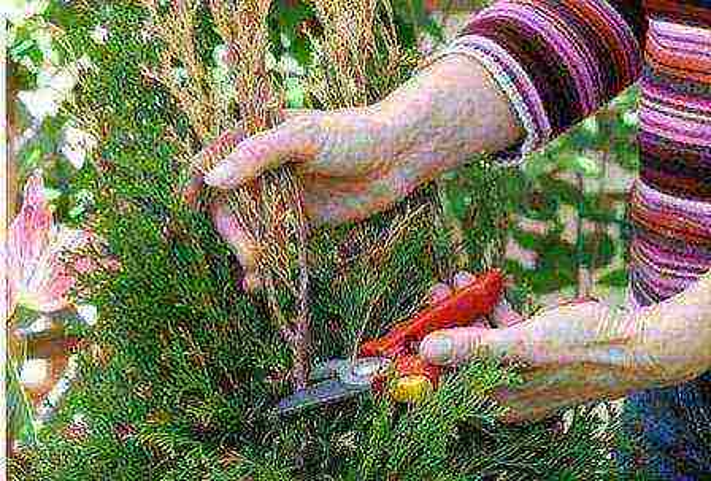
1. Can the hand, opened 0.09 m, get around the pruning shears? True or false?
True.
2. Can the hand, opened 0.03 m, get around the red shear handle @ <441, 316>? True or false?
True.
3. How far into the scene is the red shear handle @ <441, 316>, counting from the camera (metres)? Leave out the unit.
1.80
